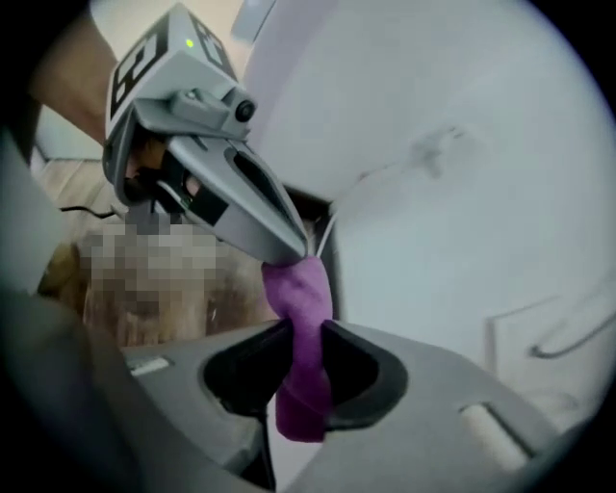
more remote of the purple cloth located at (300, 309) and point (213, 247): point (213, 247)
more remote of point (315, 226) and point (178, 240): point (315, 226)
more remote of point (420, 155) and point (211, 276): point (211, 276)
